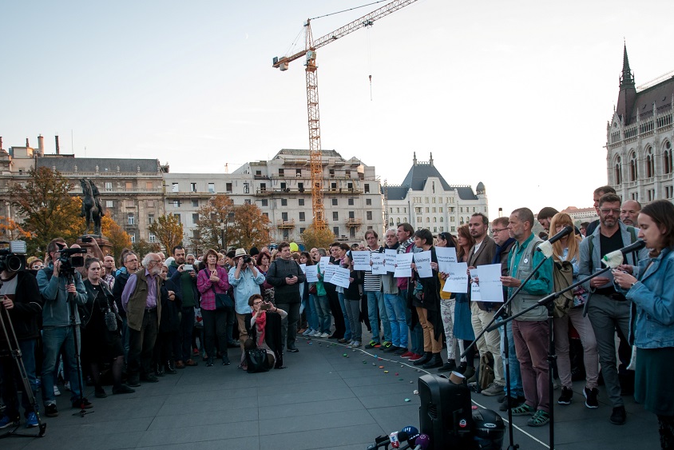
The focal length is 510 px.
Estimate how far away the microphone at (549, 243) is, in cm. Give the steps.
Edges: (538, 250), (572, 227)
True span parallel to the image plane ≈ 30.8 cm
Span in the image = √((572 − 538)² + (250 − 227)²) = 41 px
Distance from the camera = focal length × true span ÷ span in the image = 510 × 30.8 ÷ 41 = 383.1 cm
